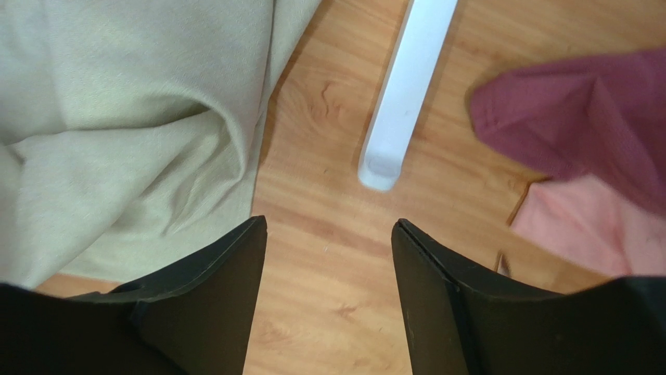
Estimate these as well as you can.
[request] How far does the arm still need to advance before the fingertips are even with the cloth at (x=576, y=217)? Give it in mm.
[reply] Looks like 73 mm.
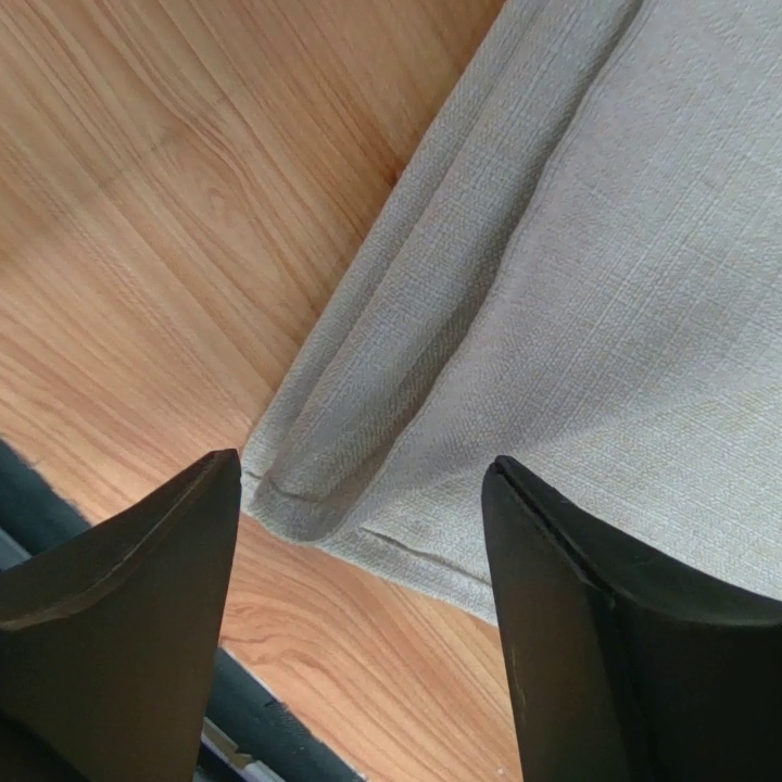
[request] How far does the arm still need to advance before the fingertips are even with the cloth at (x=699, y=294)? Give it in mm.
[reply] Looks like 31 mm.
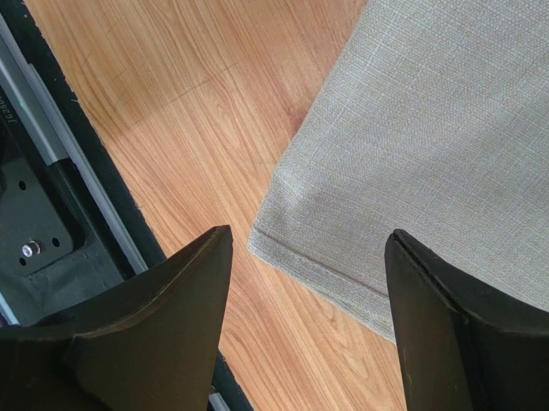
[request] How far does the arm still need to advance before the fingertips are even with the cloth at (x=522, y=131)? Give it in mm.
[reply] Looks like 41 mm.
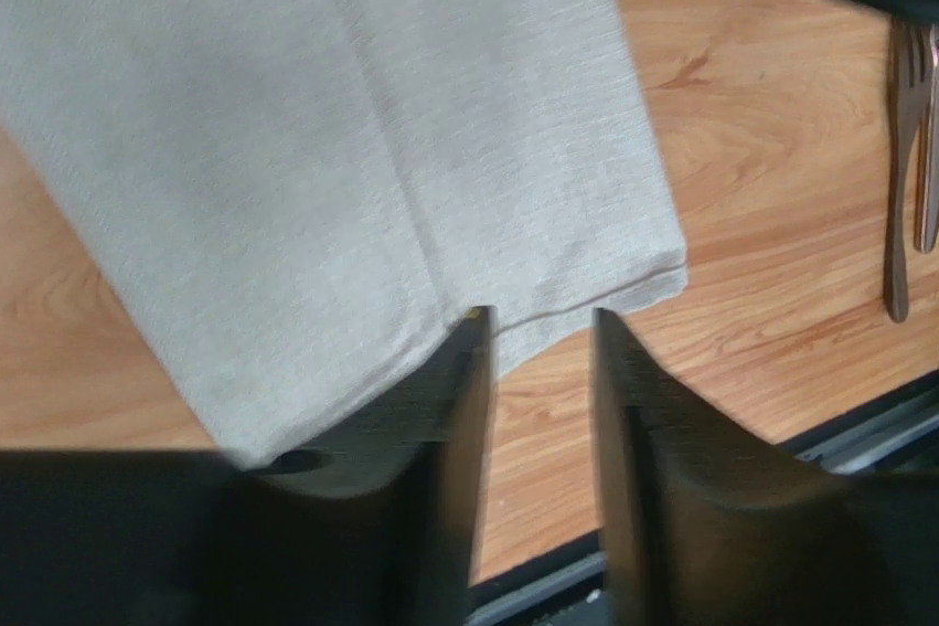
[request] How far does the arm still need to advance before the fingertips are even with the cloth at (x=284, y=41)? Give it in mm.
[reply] Looks like 84 mm.
